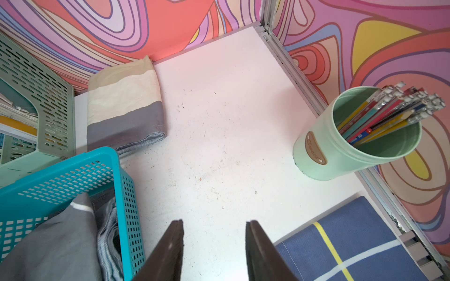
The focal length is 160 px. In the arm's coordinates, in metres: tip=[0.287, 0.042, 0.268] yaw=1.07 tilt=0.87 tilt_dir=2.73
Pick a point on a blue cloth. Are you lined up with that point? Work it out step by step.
Blue cloth: at (357, 230)
Going straight down, the gripper lands at: (231, 218)
Error right in the image ≈ 0.232 m
Error up in the image ≈ -0.016 m
Image right, in the arm's axes = (cos(yaw), sin(yaw)) = (cos(1.07), sin(1.07)) = (0.480, 0.877)
Image up, in the arm's axes = (-sin(yaw), cos(yaw)) = (-0.877, 0.480)
Move = error right · image right + error up · image up = 0.232 · (0.480, 0.877) + (-0.016) · (-0.877, 0.480) = (0.125, 0.196) m
New position = tip + move = (0.287, 0.042) + (0.125, 0.196) = (0.412, 0.238) m
Length of the move = √(0.125² + 0.196²) = 0.232 m
Lined up (within 0.02 m)? 0.232 ≥ 0.02, so no
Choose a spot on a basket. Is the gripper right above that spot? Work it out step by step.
Basket: at (41, 193)
Going straight down, the gripper lands at: (231, 218)
Error right in the image ≈ -0.395 m
Error up in the image ≈ 0.038 m
Image right, in the arm's axes = (cos(yaw), sin(yaw)) = (cos(1.07), sin(1.07)) = (0.480, 0.877)
Image up, in the arm's axes = (-sin(yaw), cos(yaw)) = (-0.877, 0.480)
Move = error right · image right + error up · image up = -0.395 · (0.480, 0.877) + 0.038 · (-0.877, 0.480) = (-0.223, -0.328) m
New position = tip + move = (0.287, 0.042) + (-0.223, -0.328) = (0.064, -0.286) m
Length of the move = √((-0.223)² + (-0.328)²) = 0.397 m
Lined up (within 0.02 m)? 0.397 ≥ 0.02, so no
